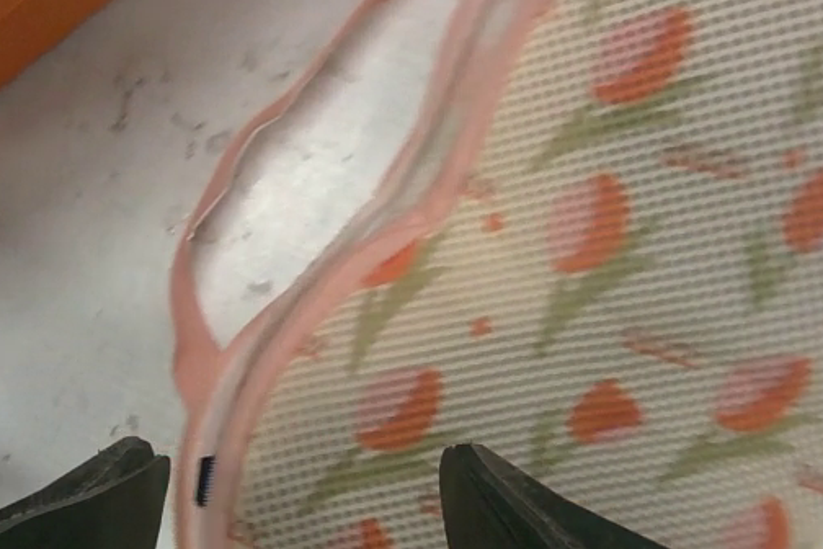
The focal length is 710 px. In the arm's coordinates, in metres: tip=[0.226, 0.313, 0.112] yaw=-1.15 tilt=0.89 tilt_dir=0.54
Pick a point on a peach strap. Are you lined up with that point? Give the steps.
Peach strap: at (195, 342)
Where the gripper would land if lowered vertically: (328, 431)
Gap right in the image ≈ -0.053 m
Gap up in the image ≈ 0.028 m
Image right, in the arm's axes = (cos(yaw), sin(yaw)) = (cos(-1.15), sin(-1.15)) = (0.408, -0.913)
Image up, in the arm's axes = (-sin(yaw), cos(yaw)) = (0.913, 0.408)
Move = gap right * image right + gap up * image up = -0.053 * (0.408, -0.913) + 0.028 * (0.913, 0.408) = (0.004, 0.060) m
New position = tip + move = (0.226, 0.313) + (0.004, 0.060) = (0.230, 0.373) m
Distance to move = sqrt(0.004^2 + 0.060^2) = 0.060 m
Lined up (within 0.02 m)? 0.060 >= 0.02, so no
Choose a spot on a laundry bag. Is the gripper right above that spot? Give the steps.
Laundry bag: at (657, 285)
Where the gripper would land if lowered vertically: (328, 431)
Gap right in the image ≈ 0.092 m
Gap up in the image ≈ 0.041 m
Image right, in the arm's axes = (cos(yaw), sin(yaw)) = (cos(-1.15), sin(-1.15)) = (0.408, -0.913)
Image up, in the arm's axes = (-sin(yaw), cos(yaw)) = (0.913, 0.408)
Move = gap right * image right + gap up * image up = 0.092 * (0.408, -0.913) + 0.041 * (0.913, 0.408) = (0.075, -0.067) m
New position = tip + move = (0.226, 0.313) + (0.075, -0.067) = (0.301, 0.246) m
Distance to move = sqrt(0.075^2 + (-0.067)^2) = 0.101 m
Lined up (within 0.02 m)? 0.101 >= 0.02, so no
